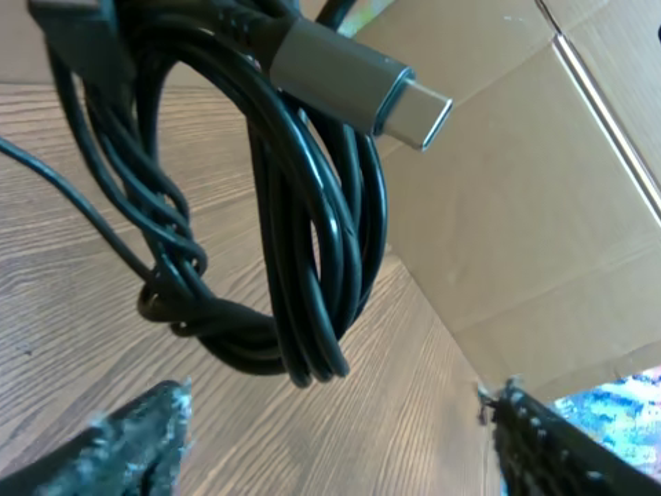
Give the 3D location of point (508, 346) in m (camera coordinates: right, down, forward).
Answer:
(0.358, 0.198, 0.883)

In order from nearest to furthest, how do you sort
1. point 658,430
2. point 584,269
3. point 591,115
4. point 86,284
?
point 86,284 < point 591,115 < point 584,269 < point 658,430

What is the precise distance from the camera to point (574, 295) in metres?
0.807

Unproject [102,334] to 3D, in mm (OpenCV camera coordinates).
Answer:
(-178, 67, 355)

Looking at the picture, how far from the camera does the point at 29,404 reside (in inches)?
11.55

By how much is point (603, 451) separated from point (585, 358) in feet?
2.986

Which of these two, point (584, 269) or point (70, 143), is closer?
point (70, 143)

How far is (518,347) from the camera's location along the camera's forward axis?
0.877m

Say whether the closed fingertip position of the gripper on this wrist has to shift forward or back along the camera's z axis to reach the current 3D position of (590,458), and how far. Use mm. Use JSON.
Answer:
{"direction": "back", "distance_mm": 33}

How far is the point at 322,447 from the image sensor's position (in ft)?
1.559

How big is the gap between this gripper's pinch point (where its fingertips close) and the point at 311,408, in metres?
0.424

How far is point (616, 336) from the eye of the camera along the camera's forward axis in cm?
80.2

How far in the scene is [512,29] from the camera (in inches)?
28.40

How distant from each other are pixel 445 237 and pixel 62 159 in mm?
654

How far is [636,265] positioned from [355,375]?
0.546 m

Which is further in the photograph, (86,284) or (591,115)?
(591,115)

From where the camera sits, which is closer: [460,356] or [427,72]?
[427,72]

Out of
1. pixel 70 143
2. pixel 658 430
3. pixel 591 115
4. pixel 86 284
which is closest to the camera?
pixel 86 284

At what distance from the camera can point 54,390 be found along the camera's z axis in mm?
309

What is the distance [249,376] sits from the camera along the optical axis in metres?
0.448

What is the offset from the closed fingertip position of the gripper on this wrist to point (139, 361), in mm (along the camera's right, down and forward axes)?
(-156, 58, 271)

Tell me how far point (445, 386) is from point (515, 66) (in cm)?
55.9

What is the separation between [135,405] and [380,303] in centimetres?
68.0

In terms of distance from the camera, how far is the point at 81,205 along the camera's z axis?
38.6 centimetres

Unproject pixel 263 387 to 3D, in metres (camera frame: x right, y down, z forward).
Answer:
(-0.067, 0.141, 0.453)

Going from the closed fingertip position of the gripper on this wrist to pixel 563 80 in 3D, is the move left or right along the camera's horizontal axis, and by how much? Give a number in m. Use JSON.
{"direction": "right", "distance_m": 0.381}

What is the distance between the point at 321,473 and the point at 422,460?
0.696 feet
